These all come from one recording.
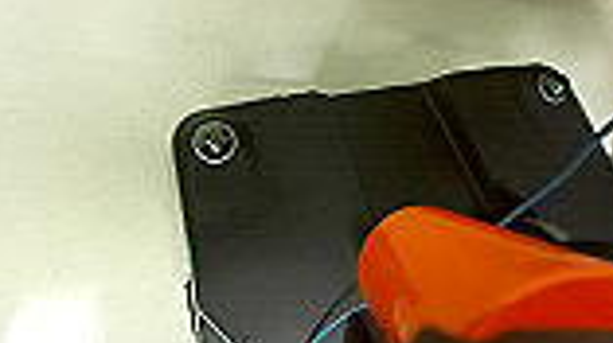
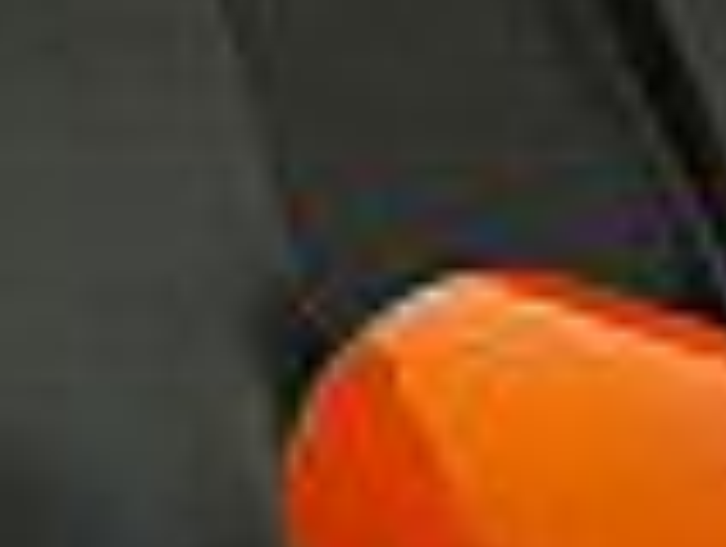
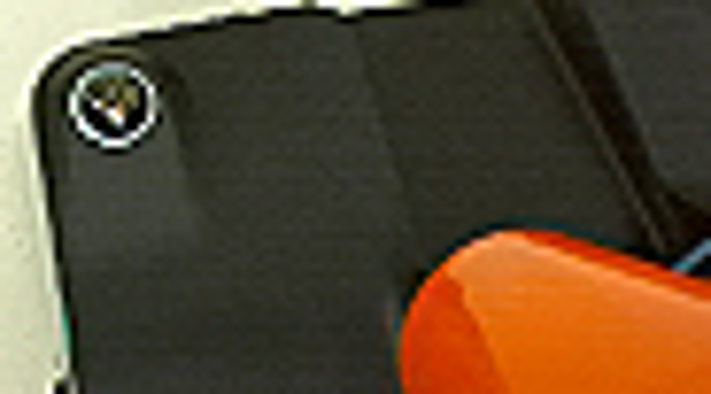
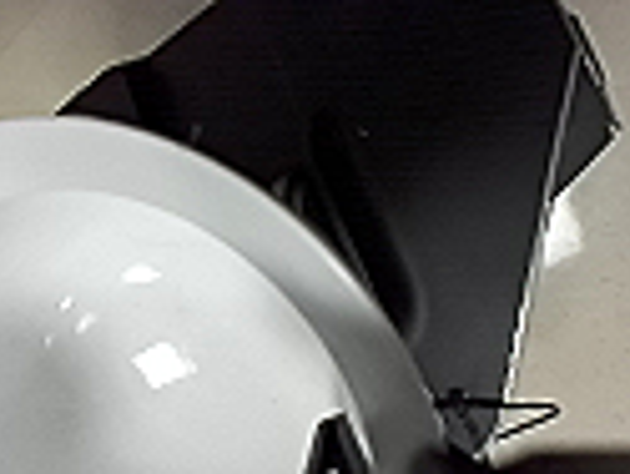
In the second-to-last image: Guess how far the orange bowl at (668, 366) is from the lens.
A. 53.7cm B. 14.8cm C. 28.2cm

B.

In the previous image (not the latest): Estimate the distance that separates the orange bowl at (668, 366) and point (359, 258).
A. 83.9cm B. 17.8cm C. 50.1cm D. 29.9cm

D.

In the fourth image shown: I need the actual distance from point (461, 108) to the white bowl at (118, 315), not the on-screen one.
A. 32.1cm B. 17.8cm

A.

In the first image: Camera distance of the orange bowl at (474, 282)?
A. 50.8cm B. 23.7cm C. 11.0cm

C.

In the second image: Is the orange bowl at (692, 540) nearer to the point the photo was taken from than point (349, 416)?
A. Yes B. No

A.

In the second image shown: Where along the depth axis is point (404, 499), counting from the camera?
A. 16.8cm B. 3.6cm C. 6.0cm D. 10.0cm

A.

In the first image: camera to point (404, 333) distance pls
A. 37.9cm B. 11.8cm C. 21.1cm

B.

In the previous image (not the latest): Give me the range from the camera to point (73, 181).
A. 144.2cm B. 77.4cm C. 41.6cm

C.

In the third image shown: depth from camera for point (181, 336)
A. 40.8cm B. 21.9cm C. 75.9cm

A.

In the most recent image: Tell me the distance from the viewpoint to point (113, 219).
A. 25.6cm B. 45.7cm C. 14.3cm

C.

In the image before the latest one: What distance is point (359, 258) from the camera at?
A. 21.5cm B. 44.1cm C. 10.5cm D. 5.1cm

B.

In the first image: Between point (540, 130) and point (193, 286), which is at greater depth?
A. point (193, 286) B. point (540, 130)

B.

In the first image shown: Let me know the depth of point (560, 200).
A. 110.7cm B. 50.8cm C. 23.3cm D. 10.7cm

B.

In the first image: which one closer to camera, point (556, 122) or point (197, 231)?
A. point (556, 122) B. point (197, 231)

B.

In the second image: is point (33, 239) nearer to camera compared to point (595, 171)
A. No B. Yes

B.

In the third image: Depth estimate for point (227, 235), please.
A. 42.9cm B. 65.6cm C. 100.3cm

A.

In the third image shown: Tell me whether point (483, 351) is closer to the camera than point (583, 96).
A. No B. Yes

B.

